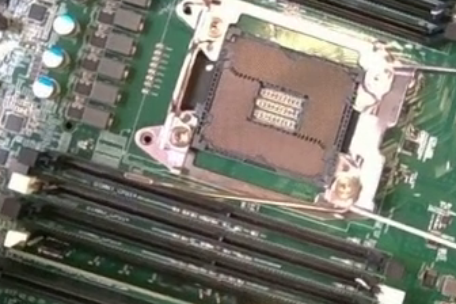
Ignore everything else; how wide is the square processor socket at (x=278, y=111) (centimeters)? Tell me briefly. Something like 6 cm.
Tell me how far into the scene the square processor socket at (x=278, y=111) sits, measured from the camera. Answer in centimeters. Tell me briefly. It's 22 cm away.
